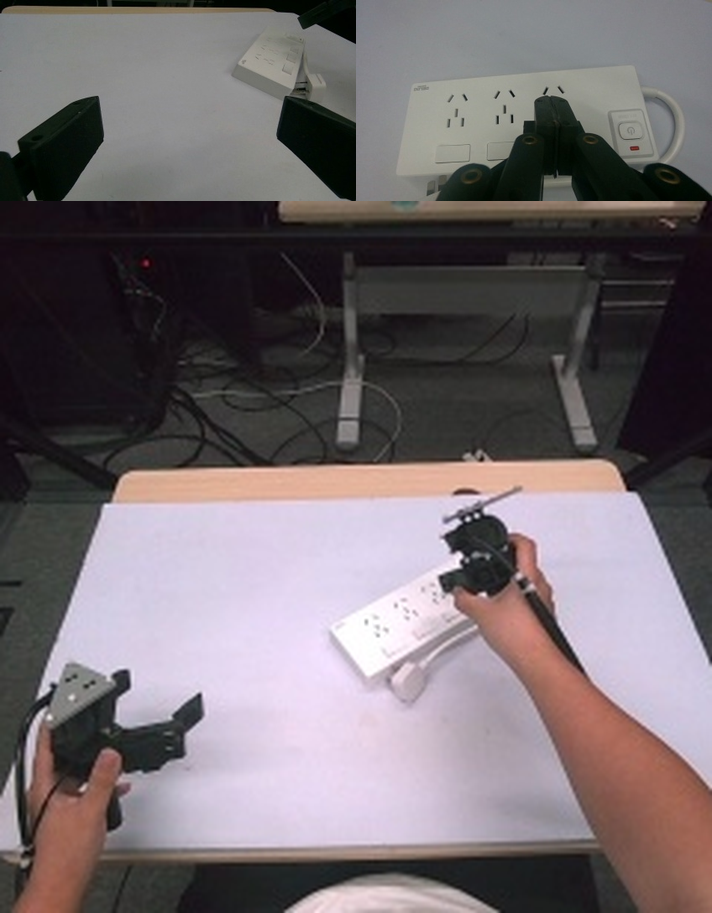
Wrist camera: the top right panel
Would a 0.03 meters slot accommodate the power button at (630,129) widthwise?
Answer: Yes.
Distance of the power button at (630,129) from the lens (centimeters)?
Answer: 14.5 centimeters.
